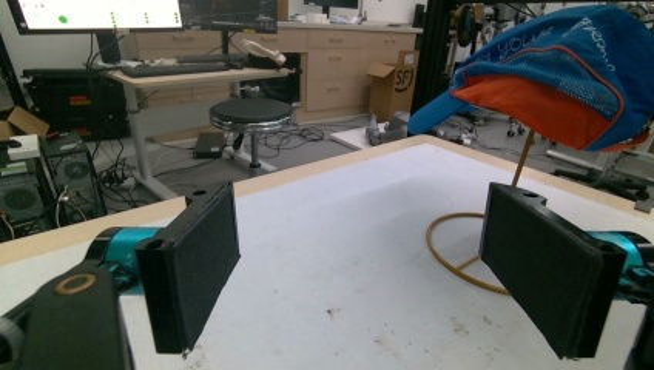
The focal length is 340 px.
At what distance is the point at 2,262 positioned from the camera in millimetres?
351

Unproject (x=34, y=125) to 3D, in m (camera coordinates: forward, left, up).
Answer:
(2.156, 1.900, 0.387)

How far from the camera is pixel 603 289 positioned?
63mm

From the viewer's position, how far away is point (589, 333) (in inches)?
2.61

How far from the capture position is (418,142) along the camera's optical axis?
2.593 ft

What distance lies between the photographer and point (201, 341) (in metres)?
0.28

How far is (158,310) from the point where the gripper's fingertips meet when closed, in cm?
6.6

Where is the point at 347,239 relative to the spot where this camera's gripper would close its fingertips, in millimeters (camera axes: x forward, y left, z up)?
(300, -16, -60)

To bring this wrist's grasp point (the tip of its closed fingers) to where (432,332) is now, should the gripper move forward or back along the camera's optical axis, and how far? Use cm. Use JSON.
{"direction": "forward", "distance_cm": 18.1}

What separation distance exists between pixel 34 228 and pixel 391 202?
1.43m

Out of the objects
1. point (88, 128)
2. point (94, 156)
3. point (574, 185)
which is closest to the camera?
point (574, 185)

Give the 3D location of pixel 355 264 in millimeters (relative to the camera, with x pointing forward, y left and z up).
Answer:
(373, -31, -88)

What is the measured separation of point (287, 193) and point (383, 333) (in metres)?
0.28

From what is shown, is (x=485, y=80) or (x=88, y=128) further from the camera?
(x=88, y=128)

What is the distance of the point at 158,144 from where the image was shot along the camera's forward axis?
2507mm

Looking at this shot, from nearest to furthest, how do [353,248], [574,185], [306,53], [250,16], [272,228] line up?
[353,248]
[272,228]
[574,185]
[250,16]
[306,53]

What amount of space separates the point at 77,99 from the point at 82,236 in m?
2.61

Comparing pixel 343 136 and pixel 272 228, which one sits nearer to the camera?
pixel 272 228

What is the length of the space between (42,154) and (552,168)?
125.82 inches

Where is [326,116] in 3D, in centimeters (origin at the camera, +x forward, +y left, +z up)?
(328.6, 1.1, 67.4)

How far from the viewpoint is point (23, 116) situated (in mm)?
2158

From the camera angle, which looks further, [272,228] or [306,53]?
[306,53]

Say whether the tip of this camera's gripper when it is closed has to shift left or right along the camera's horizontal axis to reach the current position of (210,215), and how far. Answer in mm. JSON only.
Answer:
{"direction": "left", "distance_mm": 38}

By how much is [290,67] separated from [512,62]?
2783 millimetres

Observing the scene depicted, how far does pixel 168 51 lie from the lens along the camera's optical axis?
90.94 inches

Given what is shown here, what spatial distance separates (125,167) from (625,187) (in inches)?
130.16

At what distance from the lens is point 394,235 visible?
427mm
